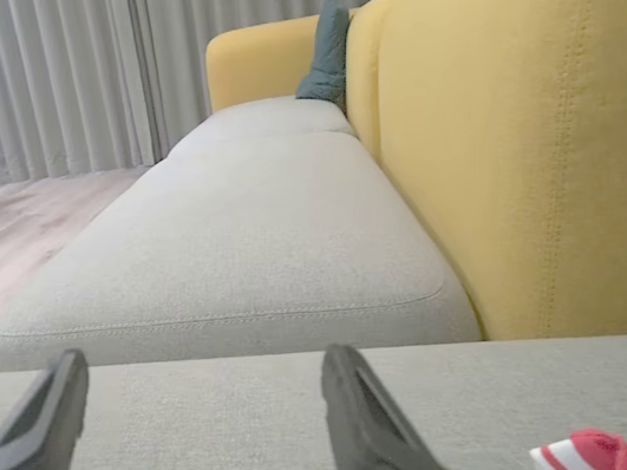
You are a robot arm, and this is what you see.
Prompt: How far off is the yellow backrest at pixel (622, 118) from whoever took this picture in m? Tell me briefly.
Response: 0.50 m.

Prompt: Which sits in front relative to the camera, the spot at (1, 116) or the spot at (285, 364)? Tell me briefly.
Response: The spot at (285, 364) is closer to the camera.

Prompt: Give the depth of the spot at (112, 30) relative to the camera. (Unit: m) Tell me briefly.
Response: The depth is 3.64 m.

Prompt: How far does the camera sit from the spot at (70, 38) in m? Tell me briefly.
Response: Depth: 3.63 m.

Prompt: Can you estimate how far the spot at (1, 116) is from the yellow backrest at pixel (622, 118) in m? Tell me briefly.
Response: My estimate is 4.04 m.

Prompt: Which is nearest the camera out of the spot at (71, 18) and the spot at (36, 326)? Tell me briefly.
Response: The closer one is the spot at (36, 326).

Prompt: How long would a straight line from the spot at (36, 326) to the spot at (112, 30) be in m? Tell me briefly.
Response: 3.46 m or so.

